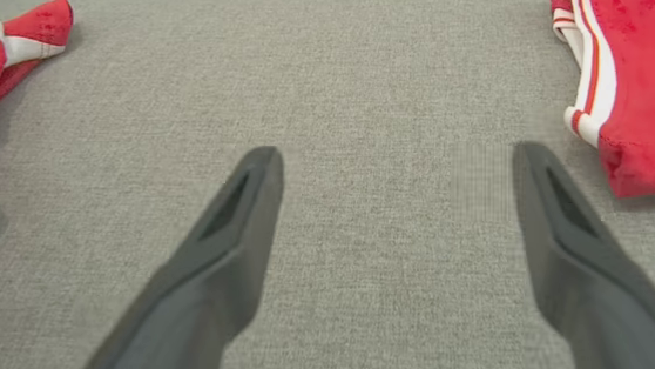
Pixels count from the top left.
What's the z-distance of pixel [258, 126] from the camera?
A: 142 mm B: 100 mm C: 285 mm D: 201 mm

C

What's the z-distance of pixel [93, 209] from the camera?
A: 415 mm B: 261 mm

B

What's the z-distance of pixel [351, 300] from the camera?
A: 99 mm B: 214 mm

B

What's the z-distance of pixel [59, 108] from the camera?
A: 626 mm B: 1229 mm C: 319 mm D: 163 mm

C

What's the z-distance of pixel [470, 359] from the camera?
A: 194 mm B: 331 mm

A

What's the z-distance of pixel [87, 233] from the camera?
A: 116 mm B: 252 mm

B

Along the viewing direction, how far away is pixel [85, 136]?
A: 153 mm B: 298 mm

B

